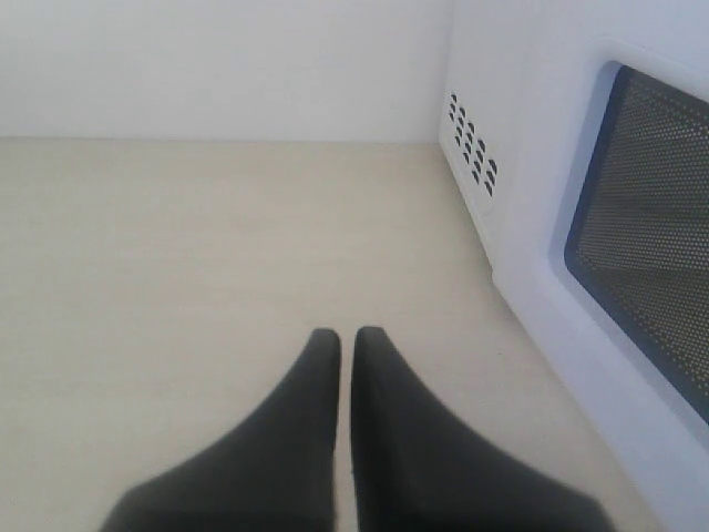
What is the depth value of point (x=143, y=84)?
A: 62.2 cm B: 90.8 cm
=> A
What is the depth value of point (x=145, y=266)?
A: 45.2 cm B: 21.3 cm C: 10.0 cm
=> A
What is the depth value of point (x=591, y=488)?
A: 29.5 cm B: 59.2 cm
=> A
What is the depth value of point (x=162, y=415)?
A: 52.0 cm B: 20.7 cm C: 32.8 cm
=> C
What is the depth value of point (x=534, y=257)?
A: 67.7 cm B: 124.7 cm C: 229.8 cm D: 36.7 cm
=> D
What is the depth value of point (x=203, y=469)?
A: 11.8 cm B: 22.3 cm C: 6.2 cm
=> C
